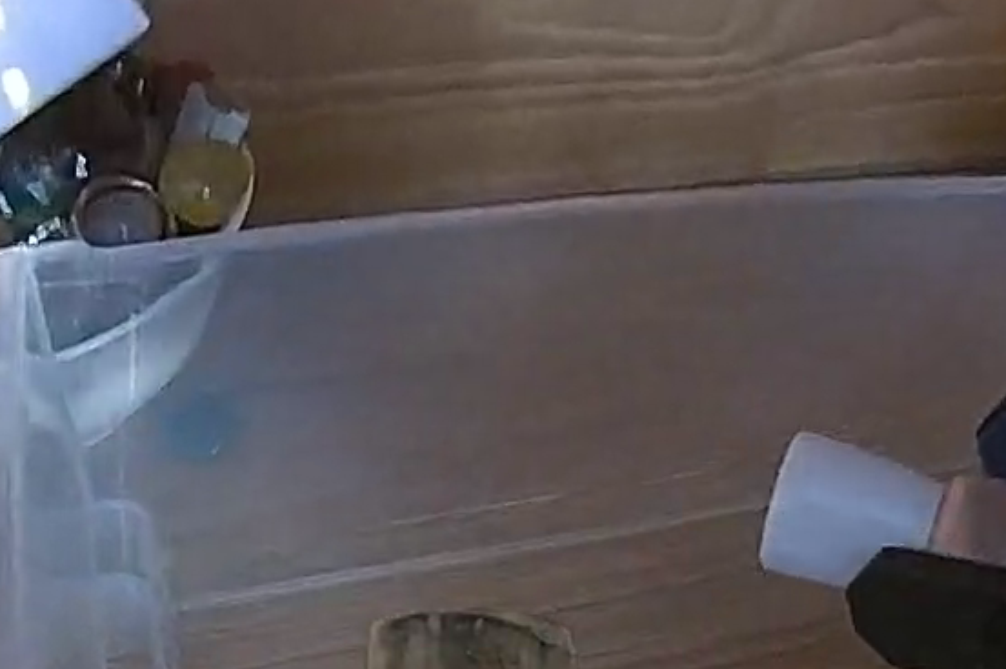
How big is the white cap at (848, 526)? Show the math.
Real span ≈ 1.9 cm
Edges: (832, 587), (869, 454)
Span in the image = √((869 - 832)² + (587 - 454)²) = 138 px
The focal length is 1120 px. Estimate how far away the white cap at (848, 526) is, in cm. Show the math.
Distance from the camera = focal length × real span / span in the image = 1120 × 1.9 / 138 = 15.4 cm
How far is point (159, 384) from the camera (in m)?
0.189
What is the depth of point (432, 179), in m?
0.305
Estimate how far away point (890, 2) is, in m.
0.304
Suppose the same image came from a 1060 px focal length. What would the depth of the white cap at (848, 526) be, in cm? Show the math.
Distance from the camera = focal length × real span / span in the image = 1060 × 1.9 / 138 = 14.6 cm
